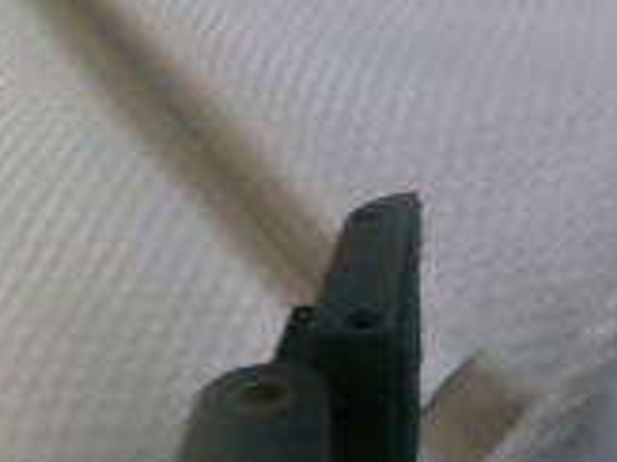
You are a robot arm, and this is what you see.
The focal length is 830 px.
<question>From the camera, how far is point (282,460)?</question>
<answer>6 cm</answer>
<question>From the camera, how far is point (611,172)?</question>
<answer>13 cm</answer>
<question>From the camera, how far is point (251,39)?</question>
<answer>18 cm</answer>
<question>From the camera, how far is point (573,301)?</question>
<answer>11 cm</answer>
<question>From the camera, how far is point (134,304)?</question>
<answer>13 cm</answer>
